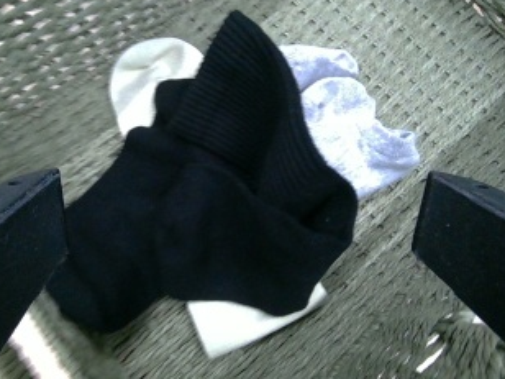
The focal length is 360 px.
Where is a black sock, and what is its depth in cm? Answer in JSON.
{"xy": [212, 205], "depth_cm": 19.9}
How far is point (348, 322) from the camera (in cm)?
22.1
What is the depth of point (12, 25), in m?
0.182
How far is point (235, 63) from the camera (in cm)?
17.9
